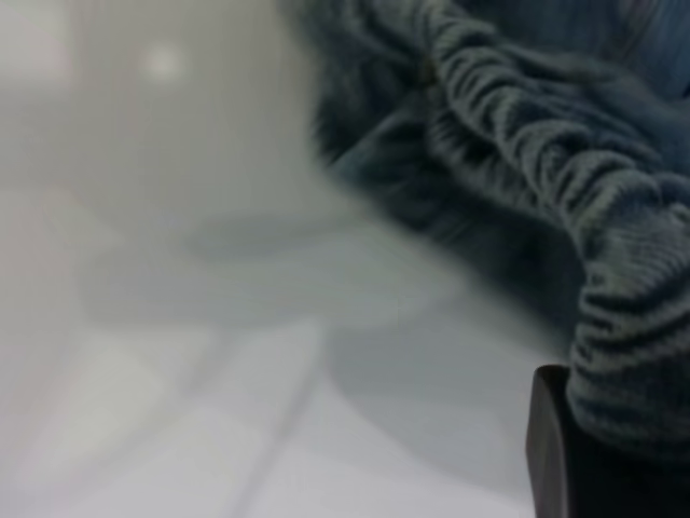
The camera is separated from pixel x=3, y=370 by 25.4 centimeters.
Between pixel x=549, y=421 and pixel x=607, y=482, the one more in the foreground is pixel x=607, y=482.
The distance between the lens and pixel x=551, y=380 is 12.2 centimeters.
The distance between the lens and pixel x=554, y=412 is 11.2 centimeters.
